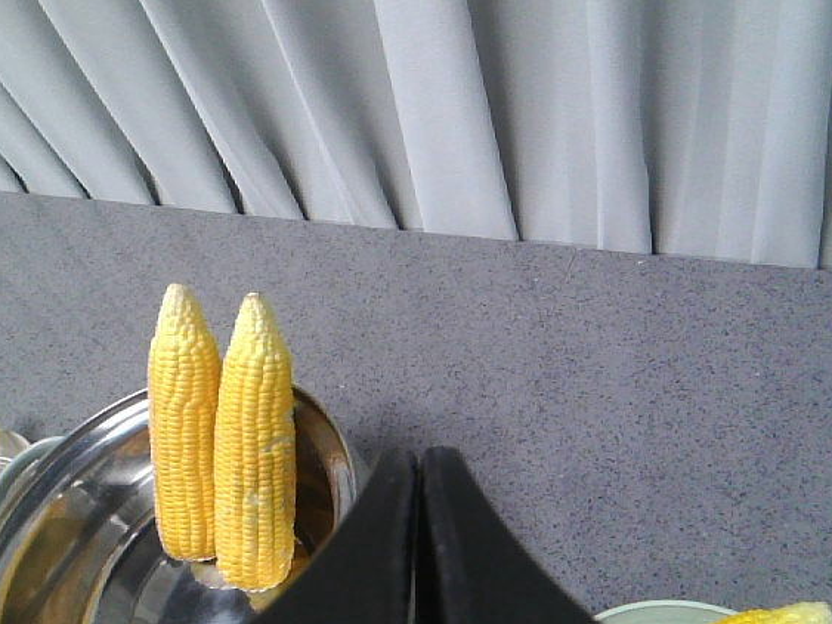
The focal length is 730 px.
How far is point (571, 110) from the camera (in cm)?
58.7
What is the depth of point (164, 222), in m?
0.876
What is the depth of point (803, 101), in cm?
48.8
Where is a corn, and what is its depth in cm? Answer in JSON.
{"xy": [185, 354], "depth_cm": 42.6}
